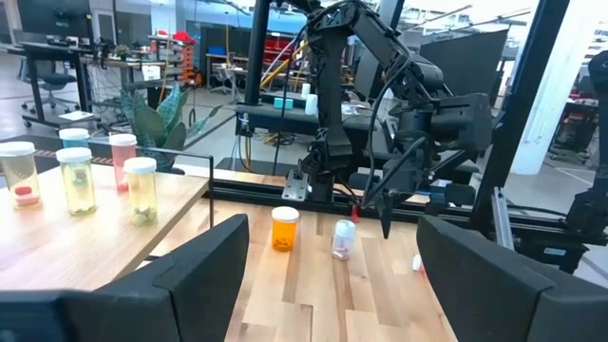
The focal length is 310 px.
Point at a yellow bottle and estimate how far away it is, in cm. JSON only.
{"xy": [140, 165], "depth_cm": 27.6}
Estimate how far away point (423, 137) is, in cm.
43.7
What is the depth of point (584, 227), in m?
0.656
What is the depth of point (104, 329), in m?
0.042
